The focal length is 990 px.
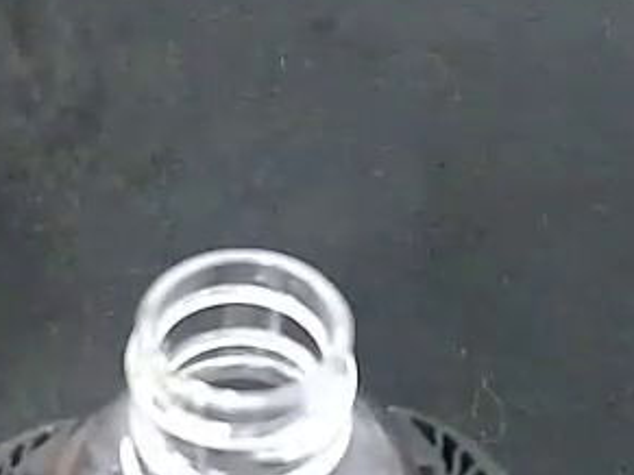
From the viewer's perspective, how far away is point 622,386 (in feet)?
0.685

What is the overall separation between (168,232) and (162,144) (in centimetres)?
2.3

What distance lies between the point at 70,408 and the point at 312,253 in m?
0.062

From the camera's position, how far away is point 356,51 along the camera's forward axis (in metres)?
0.246

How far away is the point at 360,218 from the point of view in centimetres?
22.5

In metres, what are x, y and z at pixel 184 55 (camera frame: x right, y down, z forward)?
(-0.033, -0.045, 0.244)

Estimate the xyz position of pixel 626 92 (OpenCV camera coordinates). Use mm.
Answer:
(73, -34, 241)

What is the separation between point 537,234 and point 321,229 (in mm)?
48

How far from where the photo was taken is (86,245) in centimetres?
21.9

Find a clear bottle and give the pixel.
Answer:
(238,415)

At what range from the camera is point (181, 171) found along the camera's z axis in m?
0.229

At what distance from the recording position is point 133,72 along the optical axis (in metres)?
0.241

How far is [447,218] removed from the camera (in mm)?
225

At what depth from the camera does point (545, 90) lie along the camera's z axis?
241 millimetres

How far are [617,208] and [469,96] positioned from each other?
0.044 metres
